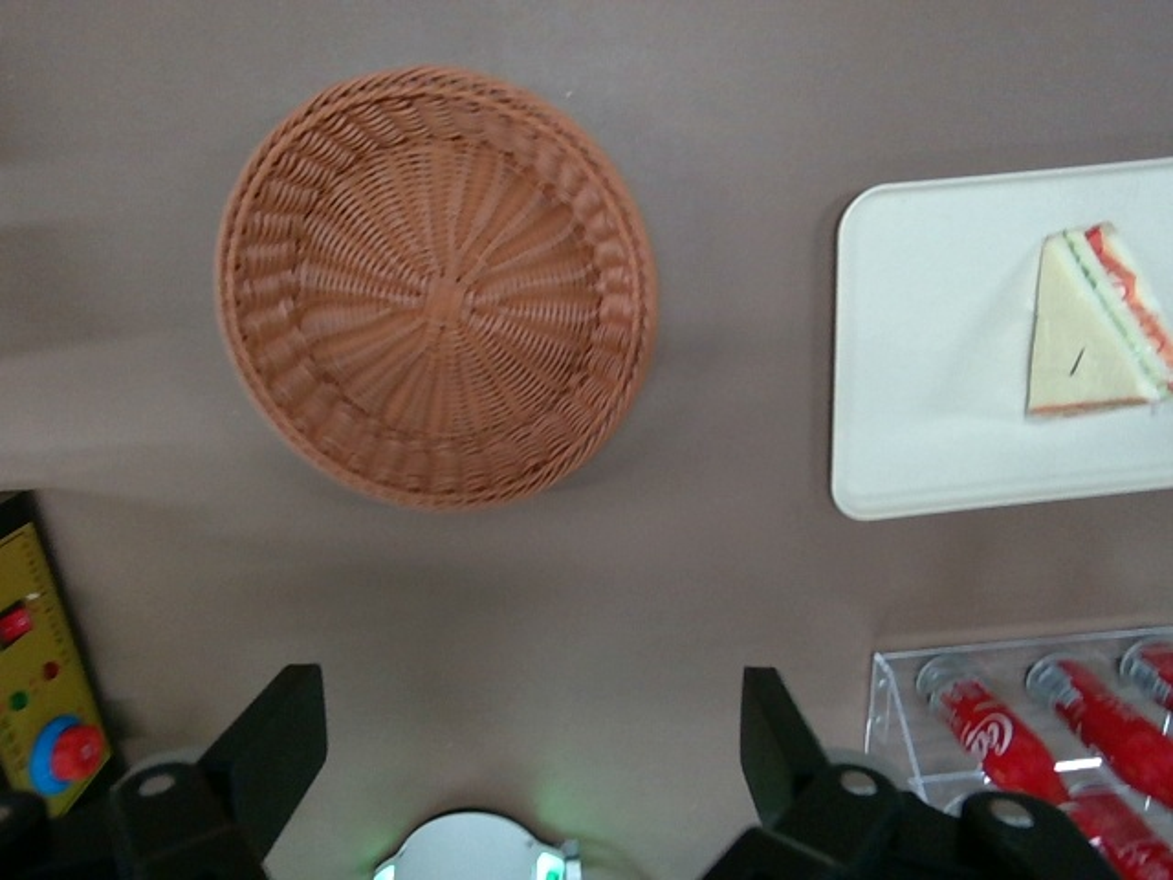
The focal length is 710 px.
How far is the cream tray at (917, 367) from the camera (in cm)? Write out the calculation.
True size ≈ 26.7 cm
Opposite edges: (1002, 176), (1002, 505)
Apparent size = 505 − 176 = 329 px
Depth = focal length × true size ÷ apparent size = 710 × 26.7 ÷ 329 = 57.6 cm
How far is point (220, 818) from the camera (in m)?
0.10
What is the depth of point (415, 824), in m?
0.69
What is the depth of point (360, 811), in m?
0.69
